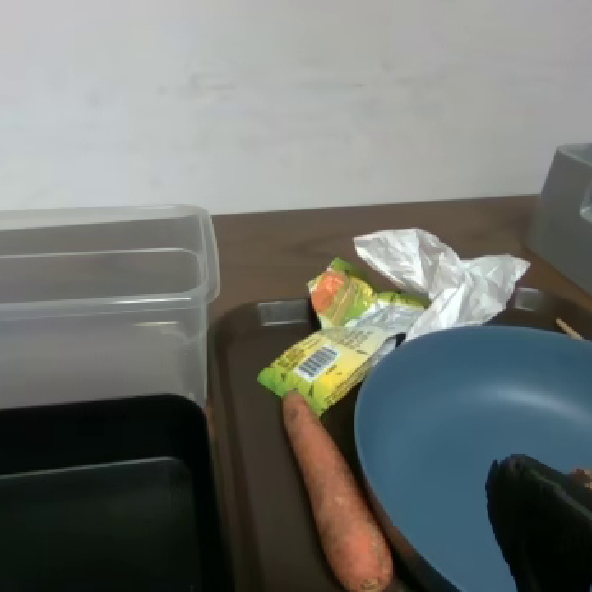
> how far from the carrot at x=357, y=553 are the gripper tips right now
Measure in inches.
6.4
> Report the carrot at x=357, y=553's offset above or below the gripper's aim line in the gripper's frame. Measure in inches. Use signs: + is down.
5.1
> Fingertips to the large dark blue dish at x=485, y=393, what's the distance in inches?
11.2
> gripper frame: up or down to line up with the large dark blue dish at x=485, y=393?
down
